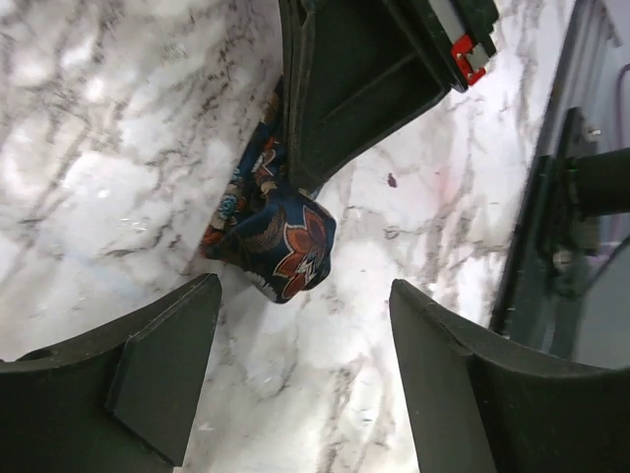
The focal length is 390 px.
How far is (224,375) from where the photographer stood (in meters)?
0.169

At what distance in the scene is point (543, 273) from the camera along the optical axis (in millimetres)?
356

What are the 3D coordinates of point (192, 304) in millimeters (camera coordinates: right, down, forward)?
(-38, 19, 118)

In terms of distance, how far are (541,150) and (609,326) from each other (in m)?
0.230

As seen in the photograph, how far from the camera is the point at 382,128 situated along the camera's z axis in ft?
0.547

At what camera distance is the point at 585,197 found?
37.4cm

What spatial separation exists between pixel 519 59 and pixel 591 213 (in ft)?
0.549

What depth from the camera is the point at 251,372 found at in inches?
6.95

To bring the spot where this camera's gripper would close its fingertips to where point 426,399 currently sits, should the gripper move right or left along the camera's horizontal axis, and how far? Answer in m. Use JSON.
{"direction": "right", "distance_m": 0.034}

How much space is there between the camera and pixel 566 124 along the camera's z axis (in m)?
0.417

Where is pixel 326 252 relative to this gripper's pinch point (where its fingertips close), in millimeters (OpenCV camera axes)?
(10, -14, 8)

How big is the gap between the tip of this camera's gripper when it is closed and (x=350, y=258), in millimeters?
74

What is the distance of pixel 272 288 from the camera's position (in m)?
0.149

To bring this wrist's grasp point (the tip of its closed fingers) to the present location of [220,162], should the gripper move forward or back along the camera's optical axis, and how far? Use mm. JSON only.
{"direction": "forward", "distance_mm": 27}

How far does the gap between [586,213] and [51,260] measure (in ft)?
1.445

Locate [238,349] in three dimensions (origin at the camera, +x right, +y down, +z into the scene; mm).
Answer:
(-36, 49, 174)

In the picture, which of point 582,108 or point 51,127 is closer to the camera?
point 51,127

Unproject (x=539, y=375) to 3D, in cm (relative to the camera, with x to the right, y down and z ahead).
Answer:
(3.0, 1.8, 5.1)

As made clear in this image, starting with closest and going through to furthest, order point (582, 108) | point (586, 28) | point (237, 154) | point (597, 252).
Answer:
point (237, 154) → point (597, 252) → point (582, 108) → point (586, 28)

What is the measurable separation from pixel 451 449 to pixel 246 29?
0.197 meters

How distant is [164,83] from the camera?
0.164 meters

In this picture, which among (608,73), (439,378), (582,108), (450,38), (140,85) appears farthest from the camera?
(608,73)

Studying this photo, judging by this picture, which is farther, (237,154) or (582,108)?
(582,108)

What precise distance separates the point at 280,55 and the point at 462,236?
0.180 m

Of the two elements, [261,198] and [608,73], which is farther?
[608,73]

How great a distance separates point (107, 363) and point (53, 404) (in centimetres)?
1.5

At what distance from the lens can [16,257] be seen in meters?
0.129
